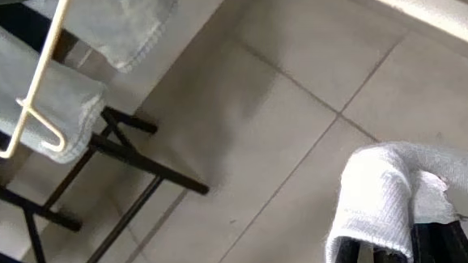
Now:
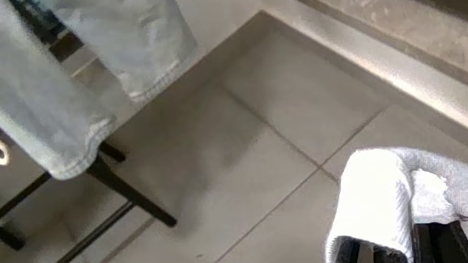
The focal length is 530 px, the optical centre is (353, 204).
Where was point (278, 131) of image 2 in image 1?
[295, 80]
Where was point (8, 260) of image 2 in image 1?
[70, 242]
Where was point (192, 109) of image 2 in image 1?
[211, 69]
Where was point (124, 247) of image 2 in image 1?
[165, 219]
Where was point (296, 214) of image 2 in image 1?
[319, 168]
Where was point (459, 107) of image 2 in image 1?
out of view
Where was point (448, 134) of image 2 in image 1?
out of view
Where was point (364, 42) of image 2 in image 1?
out of view
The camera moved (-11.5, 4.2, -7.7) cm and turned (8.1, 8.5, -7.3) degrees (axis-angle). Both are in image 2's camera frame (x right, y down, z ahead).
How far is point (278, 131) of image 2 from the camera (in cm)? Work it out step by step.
Match in image 1: (295, 80)
Lens distortion: small
Without the rotation = (295, 80) rotated by (-8.1, -8.5, 7.3) degrees = (228, 143)
Disparity in x = 228 - 278 = -50 px
Pixels from centre = 228 - 353 = -125 px
Depth = (focal length * move right - pixels from centre * move ahead) / disparity = (530 * (-11.5) - (-125) * (-7.7)) / (-50) = (-6095 - 962.5) / (-50) = -7057.5 / (-50) = 141.2 cm
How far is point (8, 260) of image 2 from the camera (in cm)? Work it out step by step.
Match in image 1: (70, 242)
Lens distortion: small
Without the rotation = (70, 242) rotated by (-8.1, -8.5, 7.3) degrees = (-55, 280)
Disparity in x = -55 - 8 = -63 px
Pixels from centre = -55 - 353 = -408 px
Depth = (focal length * move right - pixels from centre * move ahead) / disparity = (530 * (-11.5) - (-408) * (-7.7)) / (-63) = (-6095 - 3141.6) / (-63) = -9236.6 / (-63) = 146.6 cm
